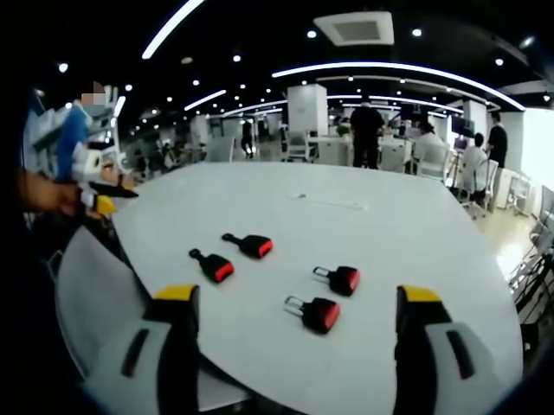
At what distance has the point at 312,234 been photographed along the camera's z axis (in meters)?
0.474

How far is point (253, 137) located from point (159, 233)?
5833mm

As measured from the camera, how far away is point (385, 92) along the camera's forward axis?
467.9cm

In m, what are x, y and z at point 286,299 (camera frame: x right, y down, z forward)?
(0.001, 0.159, 0.292)

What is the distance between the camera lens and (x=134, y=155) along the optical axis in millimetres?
3806

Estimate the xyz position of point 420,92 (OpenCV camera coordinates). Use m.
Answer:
(4.732, -4.144, 4.109)

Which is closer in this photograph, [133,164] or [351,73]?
[133,164]

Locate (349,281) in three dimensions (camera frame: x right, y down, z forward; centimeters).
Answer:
(10.9, 12.5, 28.5)

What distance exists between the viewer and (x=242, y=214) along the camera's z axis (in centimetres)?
61.0

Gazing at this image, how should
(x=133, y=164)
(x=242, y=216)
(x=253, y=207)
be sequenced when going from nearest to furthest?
1. (x=242, y=216)
2. (x=253, y=207)
3. (x=133, y=164)

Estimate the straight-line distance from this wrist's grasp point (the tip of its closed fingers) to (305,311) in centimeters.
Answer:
15.5

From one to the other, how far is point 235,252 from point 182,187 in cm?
84.0

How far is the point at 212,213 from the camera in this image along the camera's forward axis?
2.095 feet

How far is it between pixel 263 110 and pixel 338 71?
2917mm

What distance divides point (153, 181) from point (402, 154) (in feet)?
12.308

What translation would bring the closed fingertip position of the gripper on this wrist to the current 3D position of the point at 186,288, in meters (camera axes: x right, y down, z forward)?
(-0.065, -0.013, -0.033)

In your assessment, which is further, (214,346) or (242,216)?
(242,216)

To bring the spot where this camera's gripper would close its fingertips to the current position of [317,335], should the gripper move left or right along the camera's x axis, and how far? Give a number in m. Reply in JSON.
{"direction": "right", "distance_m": 0.042}

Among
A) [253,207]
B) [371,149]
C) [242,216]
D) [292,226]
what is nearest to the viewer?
[292,226]

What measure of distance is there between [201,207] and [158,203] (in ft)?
1.097

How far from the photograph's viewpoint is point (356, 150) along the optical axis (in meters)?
2.851

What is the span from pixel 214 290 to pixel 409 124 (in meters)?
4.037

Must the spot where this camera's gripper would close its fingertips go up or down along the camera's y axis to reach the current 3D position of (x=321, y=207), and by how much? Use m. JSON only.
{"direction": "up", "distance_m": 0.069}

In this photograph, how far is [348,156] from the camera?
3.285 m

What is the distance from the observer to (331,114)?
566.3 centimetres

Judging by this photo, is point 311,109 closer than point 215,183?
No

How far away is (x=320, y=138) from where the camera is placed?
3.366 meters
